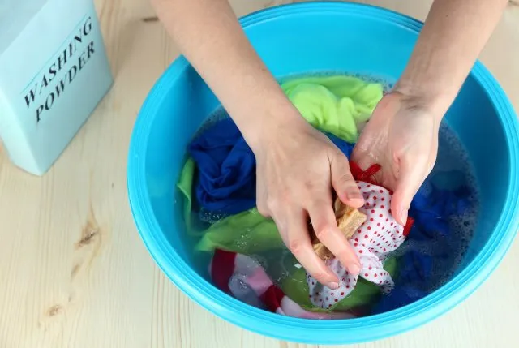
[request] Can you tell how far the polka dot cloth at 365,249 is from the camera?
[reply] 114.6 centimeters
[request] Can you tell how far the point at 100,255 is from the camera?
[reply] 132.8 centimeters
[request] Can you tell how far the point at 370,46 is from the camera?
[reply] 139.2 centimeters
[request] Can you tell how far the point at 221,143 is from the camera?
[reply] 135.7 centimeters
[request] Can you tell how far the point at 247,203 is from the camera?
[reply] 131.7 centimeters
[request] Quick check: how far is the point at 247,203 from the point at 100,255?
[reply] 22.1 centimeters
